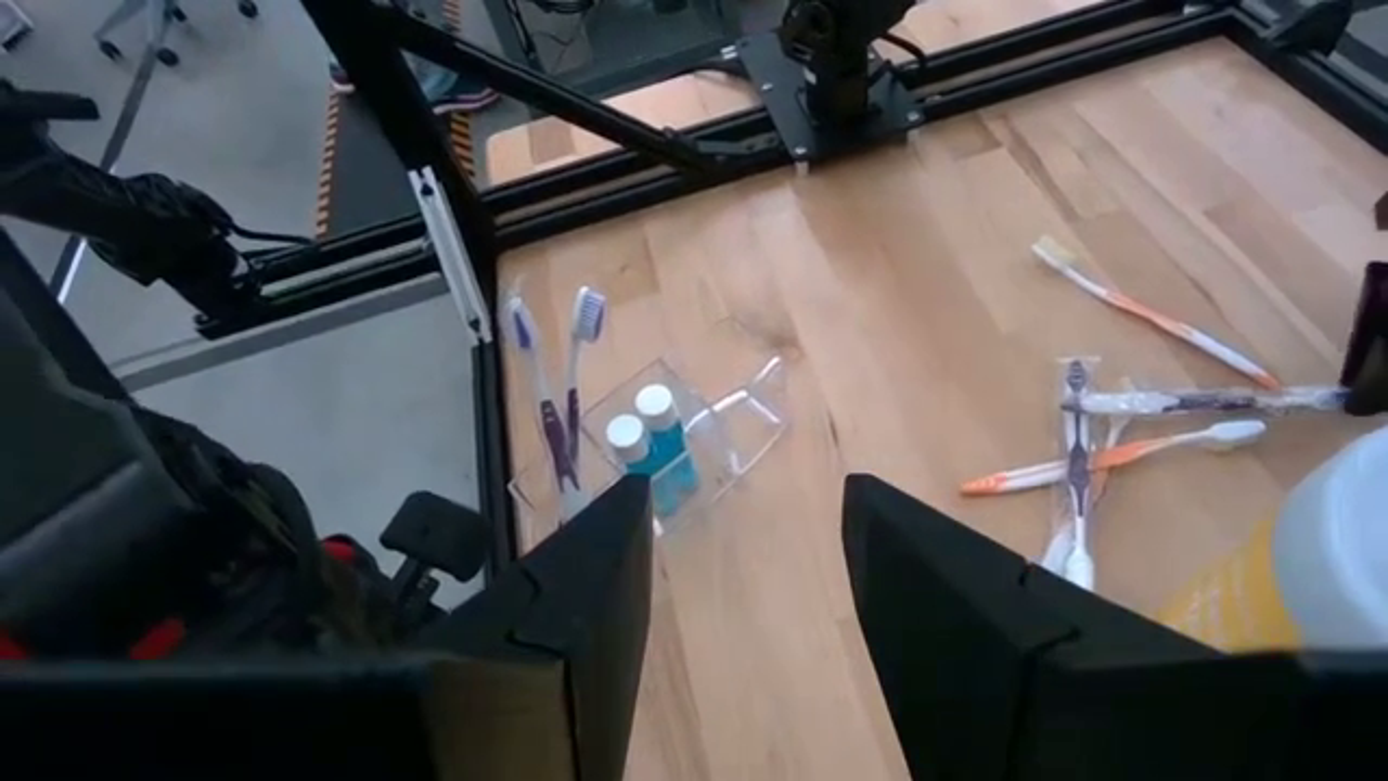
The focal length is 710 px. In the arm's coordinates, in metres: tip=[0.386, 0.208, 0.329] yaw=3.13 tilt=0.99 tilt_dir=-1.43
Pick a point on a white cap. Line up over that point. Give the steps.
White cap: at (630, 443)
Where the gripper would land: (845, 771)
Gap right in the picture ≈ -0.104 m
Gap up in the picture ≈ 0.165 m
Picture right, in the arm's axes = (cos(yaw), sin(yaw)) = (cos(3.13), sin(3.13)) = (-1.000, 0.012)
Picture up, in the arm's axes = (-sin(yaw), cos(yaw)) = (-0.012, -1.000)
Move = gap right * picture right + gap up * picture up = -0.104 * (-1.000, 0.012) + 0.165 * (-0.012, -1.000) = (0.102, -0.166) m
Target = tip + move = (0.386, 0.208) + (0.102, -0.166) = (0.488, 0.042) m
Length of the move = sqrt(0.102^2 + (-0.166)^2) = 0.195 m
Lined up before moving (within 0.02 m)? 0.195 >= 0.02, so no
